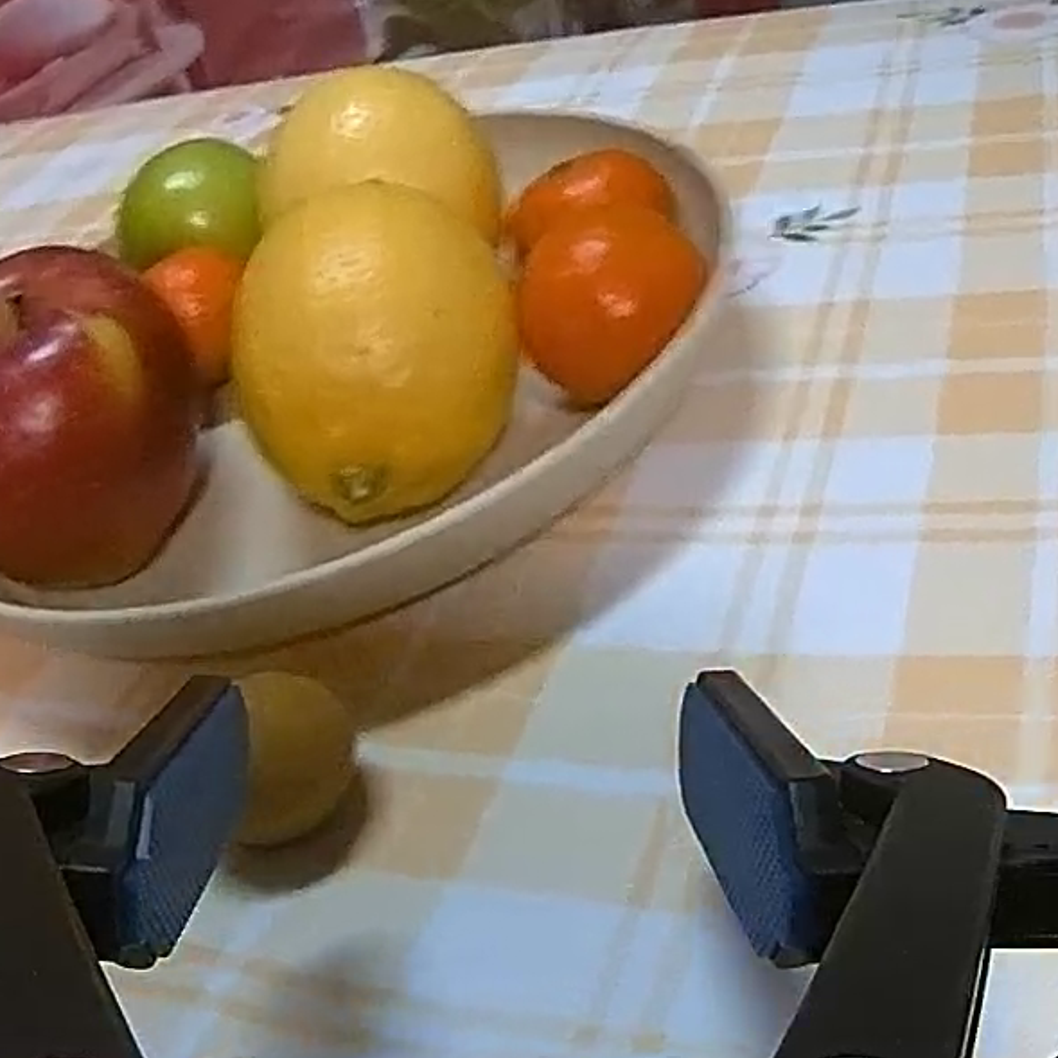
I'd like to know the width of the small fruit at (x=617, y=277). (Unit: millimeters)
For the small fruit at (x=617, y=277), the width is 38 mm.
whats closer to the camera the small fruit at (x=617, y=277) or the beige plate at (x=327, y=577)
The nearer to the camera, of the small fruit at (x=617, y=277) and the beige plate at (x=327, y=577), is the beige plate.
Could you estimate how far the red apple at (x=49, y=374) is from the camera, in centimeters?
The red apple at (x=49, y=374) lies at roughly 23.4 cm from the camera.
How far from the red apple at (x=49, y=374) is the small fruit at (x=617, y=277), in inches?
The vector from the small fruit at (x=617, y=277) to the red apple at (x=49, y=374) has a length of 4.1 in.
